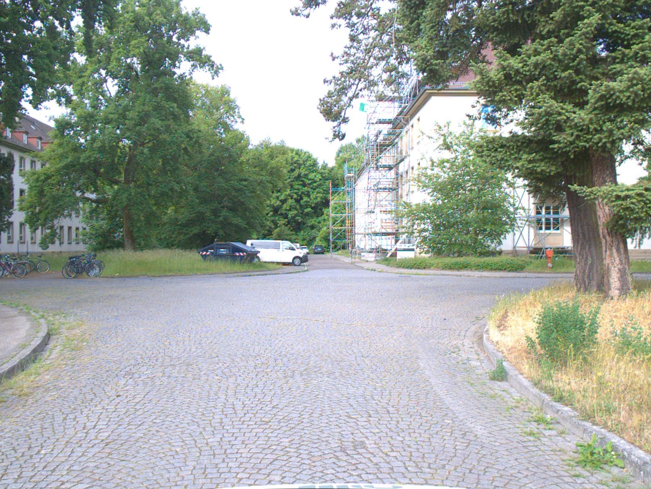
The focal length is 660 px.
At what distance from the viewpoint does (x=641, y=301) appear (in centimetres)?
1137

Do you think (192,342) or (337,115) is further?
(337,115)

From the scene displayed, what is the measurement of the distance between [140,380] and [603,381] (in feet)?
16.5

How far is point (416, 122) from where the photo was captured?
53.1 metres

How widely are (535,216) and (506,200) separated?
712cm

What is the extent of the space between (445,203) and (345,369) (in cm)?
3314

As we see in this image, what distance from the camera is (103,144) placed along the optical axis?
51391mm

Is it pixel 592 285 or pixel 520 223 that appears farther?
pixel 520 223

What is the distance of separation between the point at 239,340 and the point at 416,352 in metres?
2.93

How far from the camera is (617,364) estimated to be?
6694 millimetres

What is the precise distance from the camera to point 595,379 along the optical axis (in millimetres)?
6753

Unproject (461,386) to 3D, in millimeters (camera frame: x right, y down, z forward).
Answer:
(1542, 1529, 7470)

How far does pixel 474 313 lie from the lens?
50.2 feet

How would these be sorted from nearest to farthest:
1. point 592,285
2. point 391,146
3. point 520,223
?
point 592,285 < point 520,223 < point 391,146

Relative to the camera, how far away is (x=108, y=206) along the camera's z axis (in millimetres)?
58307

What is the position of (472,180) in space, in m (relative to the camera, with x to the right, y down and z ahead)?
(8.99, -3.70, 40.28)

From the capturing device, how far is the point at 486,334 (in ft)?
38.2

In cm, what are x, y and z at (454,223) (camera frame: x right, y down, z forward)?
(838, -131, 4281)

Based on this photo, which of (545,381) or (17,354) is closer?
(545,381)

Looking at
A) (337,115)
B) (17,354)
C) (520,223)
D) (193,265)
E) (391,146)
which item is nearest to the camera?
(17,354)

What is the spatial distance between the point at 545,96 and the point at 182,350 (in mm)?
7453

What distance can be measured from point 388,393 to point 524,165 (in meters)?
7.52

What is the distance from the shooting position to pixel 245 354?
936cm
